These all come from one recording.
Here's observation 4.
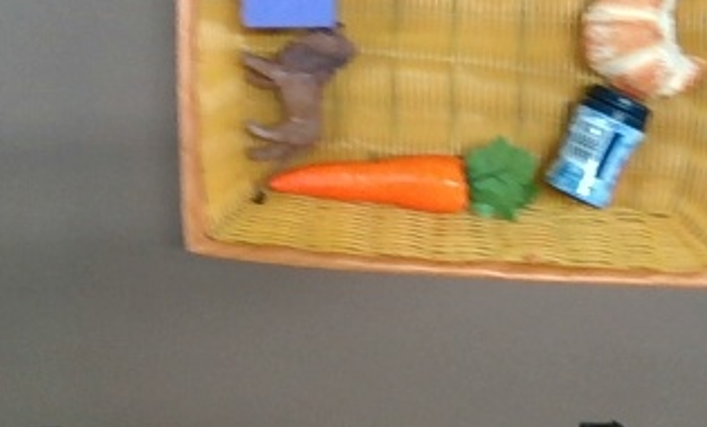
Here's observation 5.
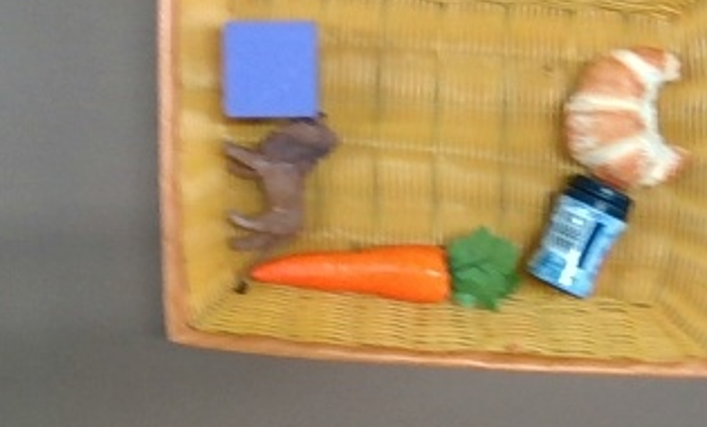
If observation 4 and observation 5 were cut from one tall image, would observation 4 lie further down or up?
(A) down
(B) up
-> A
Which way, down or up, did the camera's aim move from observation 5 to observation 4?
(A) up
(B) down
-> B
